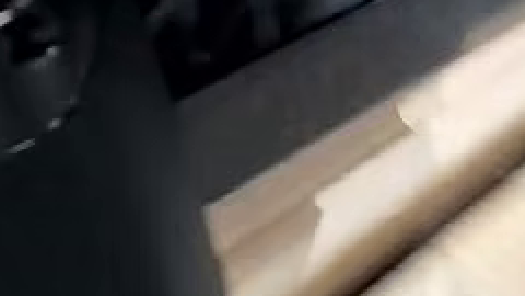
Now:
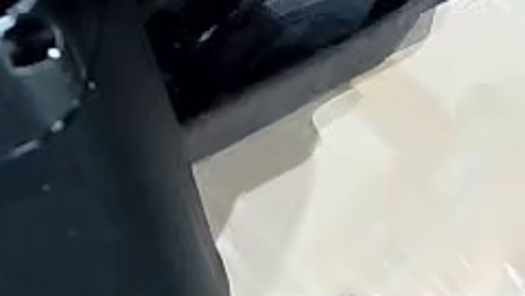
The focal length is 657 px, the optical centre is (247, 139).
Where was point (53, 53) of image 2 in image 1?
on the gripper
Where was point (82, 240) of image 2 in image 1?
on the gripper
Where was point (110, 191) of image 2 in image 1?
on the gripper
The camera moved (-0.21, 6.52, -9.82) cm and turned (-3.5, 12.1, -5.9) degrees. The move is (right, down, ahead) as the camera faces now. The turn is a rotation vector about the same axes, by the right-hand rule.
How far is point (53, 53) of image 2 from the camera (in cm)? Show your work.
Same point in image 1: it moves with the camera, so can't triangulate
Depth ≈ 5.4 cm
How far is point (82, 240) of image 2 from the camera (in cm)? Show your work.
Same point in image 1: it moves with the camera, so can't triangulate
Depth ≈ 6.1 cm
